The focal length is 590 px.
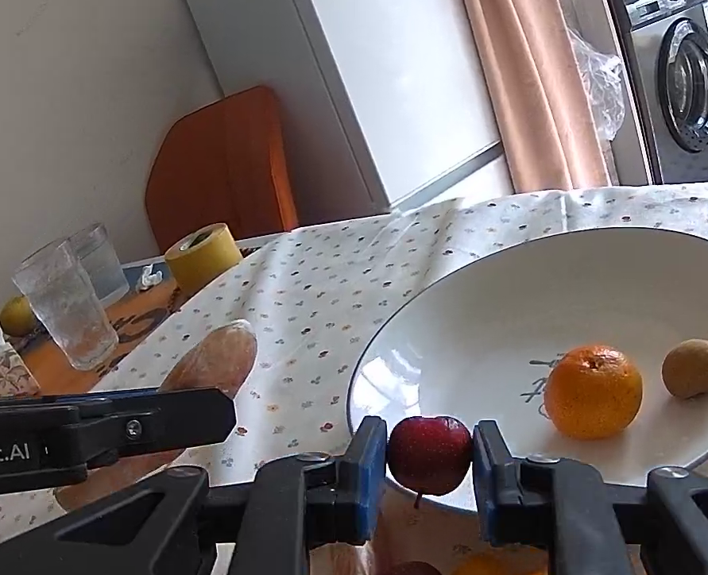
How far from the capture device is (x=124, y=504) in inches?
3.22

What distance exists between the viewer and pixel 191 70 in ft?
4.588

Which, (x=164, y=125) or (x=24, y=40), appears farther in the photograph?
(x=164, y=125)

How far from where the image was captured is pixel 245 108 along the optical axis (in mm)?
1230

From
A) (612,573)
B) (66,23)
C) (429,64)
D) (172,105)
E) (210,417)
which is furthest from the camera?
(172,105)

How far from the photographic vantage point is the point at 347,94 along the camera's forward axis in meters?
1.030

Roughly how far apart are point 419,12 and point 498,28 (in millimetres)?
185

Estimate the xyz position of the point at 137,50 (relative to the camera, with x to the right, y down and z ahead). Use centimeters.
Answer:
(-55.0, -57.9, 131.9)

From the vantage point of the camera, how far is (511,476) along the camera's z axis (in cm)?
9.8

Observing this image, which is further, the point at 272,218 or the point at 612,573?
the point at 272,218

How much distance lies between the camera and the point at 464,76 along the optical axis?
1163 mm

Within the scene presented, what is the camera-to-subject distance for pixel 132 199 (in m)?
1.388

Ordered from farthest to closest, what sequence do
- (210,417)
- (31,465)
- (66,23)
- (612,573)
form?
(66,23) > (210,417) > (31,465) > (612,573)

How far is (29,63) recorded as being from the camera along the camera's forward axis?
1185 millimetres

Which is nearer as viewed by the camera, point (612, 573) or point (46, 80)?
point (612, 573)

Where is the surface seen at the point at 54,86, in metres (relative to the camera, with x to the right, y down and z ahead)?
(-0.728, -0.471, 1.228)

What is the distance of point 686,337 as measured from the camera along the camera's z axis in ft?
0.842

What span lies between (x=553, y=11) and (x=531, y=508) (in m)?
1.301

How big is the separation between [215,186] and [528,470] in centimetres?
127.6

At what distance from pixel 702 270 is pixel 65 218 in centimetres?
136.1

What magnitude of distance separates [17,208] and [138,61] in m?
0.457

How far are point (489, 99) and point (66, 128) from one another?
38.67 inches

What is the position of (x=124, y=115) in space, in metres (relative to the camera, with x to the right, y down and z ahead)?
(-0.572, -0.415, 1.337)
